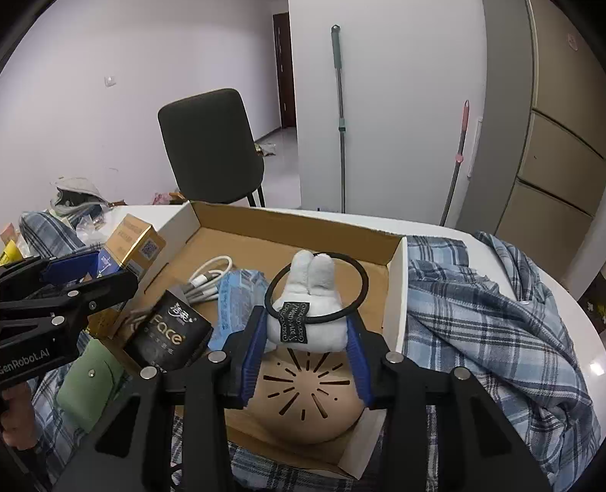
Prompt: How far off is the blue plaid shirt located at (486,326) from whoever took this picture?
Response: Approximately 0.137 m.

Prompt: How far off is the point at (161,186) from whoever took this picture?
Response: Approximately 1.745 m.

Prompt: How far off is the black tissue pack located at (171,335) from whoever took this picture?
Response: Approximately 0.145 m.

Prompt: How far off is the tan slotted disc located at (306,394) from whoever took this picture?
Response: Approximately 0.127 m.

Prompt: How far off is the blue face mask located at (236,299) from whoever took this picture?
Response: Approximately 0.155 m.

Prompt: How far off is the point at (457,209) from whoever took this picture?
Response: Approximately 1.124 m.

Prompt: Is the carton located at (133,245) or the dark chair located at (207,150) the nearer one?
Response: The carton.

